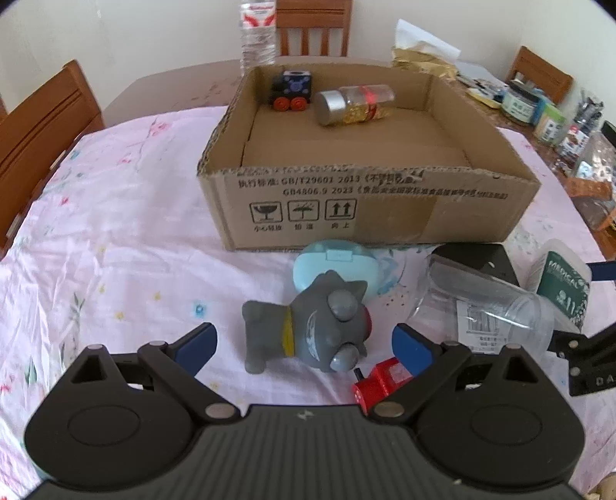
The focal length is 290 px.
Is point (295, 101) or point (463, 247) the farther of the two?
point (295, 101)

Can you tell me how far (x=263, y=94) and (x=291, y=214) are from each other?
0.776 feet

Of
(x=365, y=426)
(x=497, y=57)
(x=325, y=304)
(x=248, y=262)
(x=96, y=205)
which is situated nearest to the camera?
(x=365, y=426)

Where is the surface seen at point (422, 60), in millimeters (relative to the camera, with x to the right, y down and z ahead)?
(219, -368, 407)

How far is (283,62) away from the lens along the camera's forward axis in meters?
0.50

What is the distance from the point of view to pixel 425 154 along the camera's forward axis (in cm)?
26.2

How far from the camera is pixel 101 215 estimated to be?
23.5cm

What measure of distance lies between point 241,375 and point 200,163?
133 mm

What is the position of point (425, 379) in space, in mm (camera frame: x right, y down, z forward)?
(34, 34, 71)

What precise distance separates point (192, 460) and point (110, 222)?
0.26 meters

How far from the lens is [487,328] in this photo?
16.9 cm

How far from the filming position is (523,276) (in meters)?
0.20

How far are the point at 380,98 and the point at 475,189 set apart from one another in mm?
180

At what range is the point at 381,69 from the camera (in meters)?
0.30

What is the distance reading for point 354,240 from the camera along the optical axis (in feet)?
0.69

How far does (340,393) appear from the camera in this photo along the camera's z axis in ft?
0.52

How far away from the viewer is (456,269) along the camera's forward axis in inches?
5.59

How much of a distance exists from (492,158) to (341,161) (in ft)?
0.49

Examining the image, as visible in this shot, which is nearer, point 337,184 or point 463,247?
point 337,184

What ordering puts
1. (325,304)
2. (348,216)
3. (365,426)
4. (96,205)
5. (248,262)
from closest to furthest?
(365,426) < (325,304) < (348,216) < (248,262) < (96,205)

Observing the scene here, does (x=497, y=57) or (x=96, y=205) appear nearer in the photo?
(x=96, y=205)

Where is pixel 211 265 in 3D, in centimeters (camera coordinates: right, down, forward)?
(-6.9, 0.5, 20.6)

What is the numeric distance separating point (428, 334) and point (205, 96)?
0.46m
